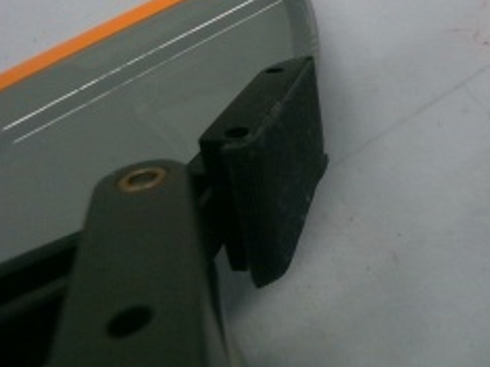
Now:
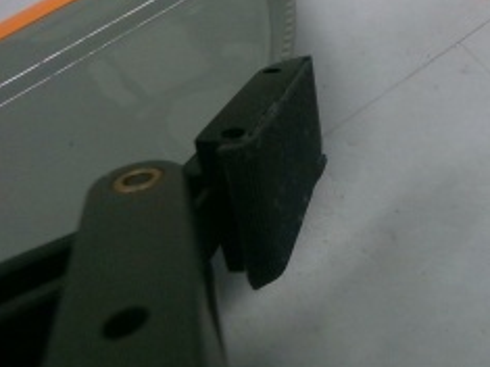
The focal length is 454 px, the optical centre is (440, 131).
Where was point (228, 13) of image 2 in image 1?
[256, 47]
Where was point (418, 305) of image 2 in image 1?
[413, 320]
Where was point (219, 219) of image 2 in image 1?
on the gripper
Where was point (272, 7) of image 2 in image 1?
[295, 44]
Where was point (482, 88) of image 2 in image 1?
[480, 127]
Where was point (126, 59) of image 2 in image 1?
[163, 85]
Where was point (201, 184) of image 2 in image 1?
on the gripper
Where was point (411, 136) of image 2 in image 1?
[415, 167]
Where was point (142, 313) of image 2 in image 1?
on the gripper
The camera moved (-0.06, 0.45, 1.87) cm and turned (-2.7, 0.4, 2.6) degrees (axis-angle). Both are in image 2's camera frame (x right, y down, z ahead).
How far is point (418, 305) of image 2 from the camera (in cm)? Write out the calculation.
Same point in image 1: (413, 320)
Lens distortion: small
Without the rotation = (413, 320) rotated by (2.7, -0.4, -2.6) degrees = (418, 297)
Parallax in y = 297 - 305 = -8 px, too small to triangulate
Depth by eye ≈ 13.4 cm
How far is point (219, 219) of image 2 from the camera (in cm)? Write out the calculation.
Same point in image 1: it moves with the camera, so can't triangulate
Depth by eye ≈ 7.8 cm
